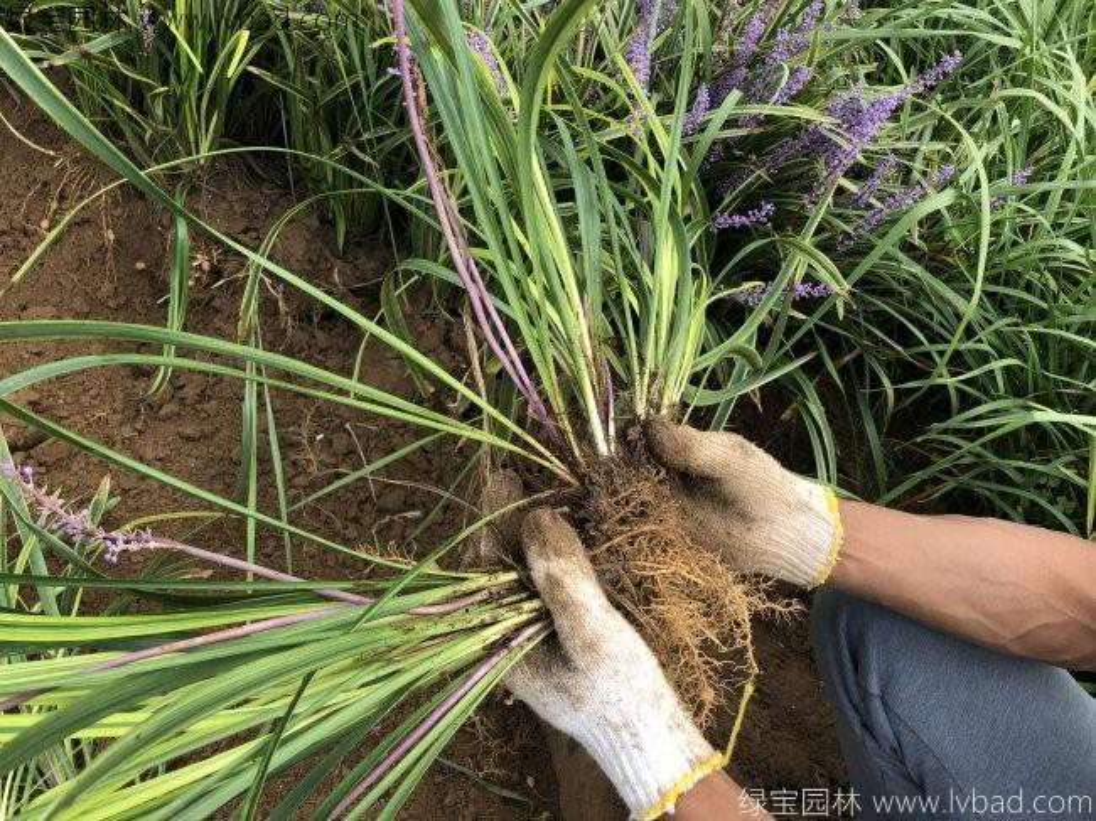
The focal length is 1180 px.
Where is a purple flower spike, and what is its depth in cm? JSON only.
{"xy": [872, 120], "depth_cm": 91.8}
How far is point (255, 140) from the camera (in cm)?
106.8
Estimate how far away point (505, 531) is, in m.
0.803
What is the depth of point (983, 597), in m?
0.802
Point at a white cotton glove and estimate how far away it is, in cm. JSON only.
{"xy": [749, 504], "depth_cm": 79.8}
